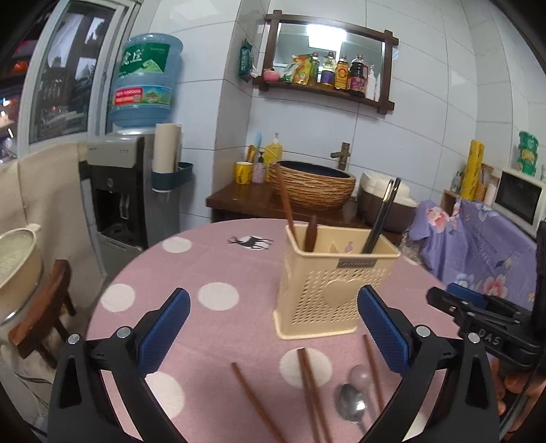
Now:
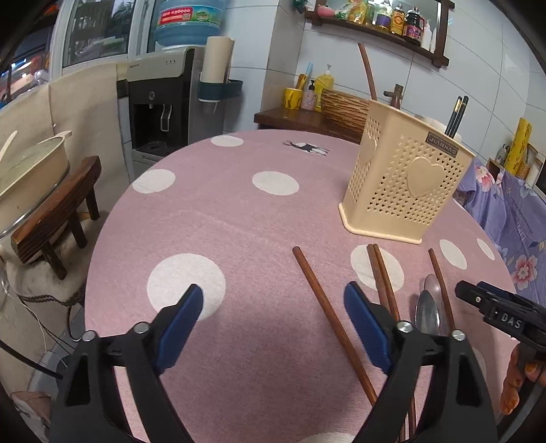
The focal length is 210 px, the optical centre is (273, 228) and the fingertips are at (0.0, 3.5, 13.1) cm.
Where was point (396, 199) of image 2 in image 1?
[318, 311]
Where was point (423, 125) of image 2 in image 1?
[332, 256]
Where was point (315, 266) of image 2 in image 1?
[249, 376]
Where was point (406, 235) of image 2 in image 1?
[338, 329]
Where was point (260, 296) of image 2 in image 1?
[209, 402]
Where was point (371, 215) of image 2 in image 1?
[297, 325]
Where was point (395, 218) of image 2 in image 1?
[322, 322]
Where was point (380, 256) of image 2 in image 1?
[307, 359]
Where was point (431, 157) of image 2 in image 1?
[346, 276]
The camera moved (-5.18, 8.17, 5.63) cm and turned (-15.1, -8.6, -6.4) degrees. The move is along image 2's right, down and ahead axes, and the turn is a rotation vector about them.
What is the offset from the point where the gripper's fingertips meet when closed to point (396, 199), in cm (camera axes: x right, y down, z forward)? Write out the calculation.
Match in image 1: (318, 311)
Lens distortion: too large to triangulate
Depth by eye ≈ 20.8 cm
Right of the camera ≈ 14.0 cm
Down from the camera ≈ -3.3 cm
From the fingertips = (right, down, depth) − fingertips = (14.0, -3.3, 20.8) − (0.0, 3.5, 13.1) = (14.0, -6.8, 7.7) cm
Between the fingers? no
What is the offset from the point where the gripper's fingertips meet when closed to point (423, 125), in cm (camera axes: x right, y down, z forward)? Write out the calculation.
Match in image 1: (332, 256)
Lens distortion: too large to triangulate
Depth by eye ≈ 14.4 cm
Right of the camera ≈ 14.3 cm
Down from the camera ≈ -9.9 cm
From the fingertips = (right, down, depth) − fingertips = (14.3, -9.9, 14.4) − (0.0, 3.5, 13.1) = (14.3, -13.4, 1.3) cm
Between the fingers? no
